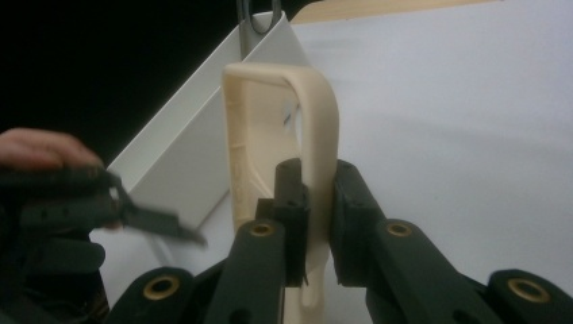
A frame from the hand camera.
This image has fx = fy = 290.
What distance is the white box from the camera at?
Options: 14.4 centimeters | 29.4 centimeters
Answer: 29.4 centimeters
